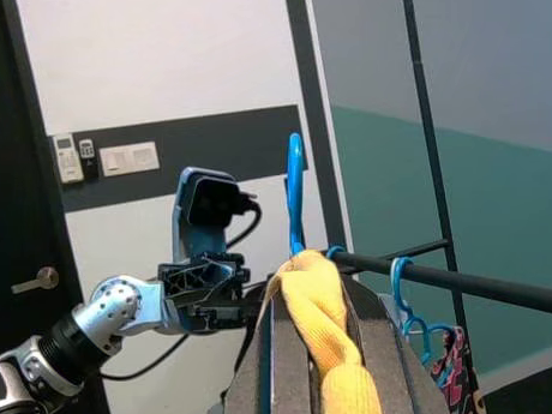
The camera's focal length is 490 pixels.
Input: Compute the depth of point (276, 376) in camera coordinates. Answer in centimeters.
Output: 7.2 centimeters or so.
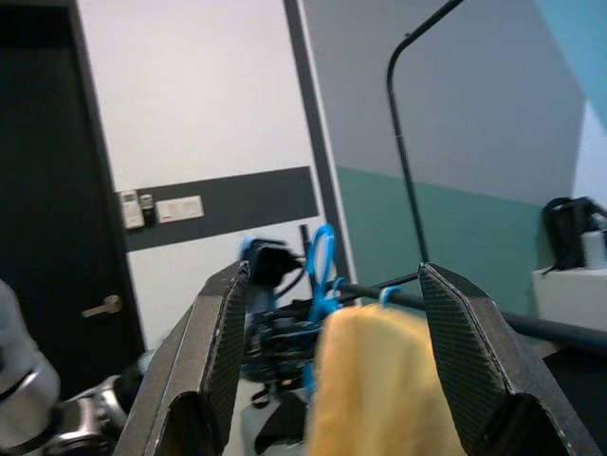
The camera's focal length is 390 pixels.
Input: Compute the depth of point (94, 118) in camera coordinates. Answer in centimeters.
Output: 118.6 centimeters or so.
